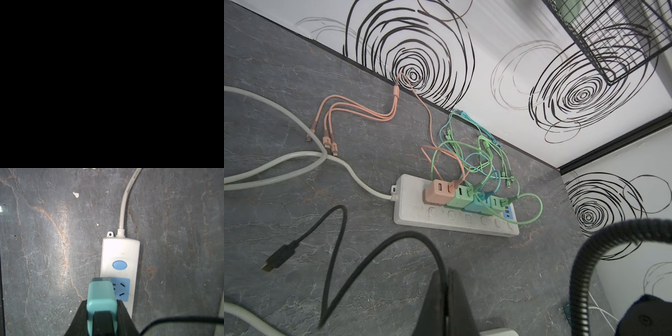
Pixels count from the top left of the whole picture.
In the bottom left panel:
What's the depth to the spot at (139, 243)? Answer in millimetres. 134 millimetres
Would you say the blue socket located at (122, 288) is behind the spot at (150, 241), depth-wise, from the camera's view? no
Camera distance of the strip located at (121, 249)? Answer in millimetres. 132 millimetres
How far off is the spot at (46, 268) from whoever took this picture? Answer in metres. 0.156 metres
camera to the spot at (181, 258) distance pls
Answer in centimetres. 17.1 centimetres
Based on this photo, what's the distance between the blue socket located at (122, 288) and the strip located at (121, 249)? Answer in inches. 2.1 inches
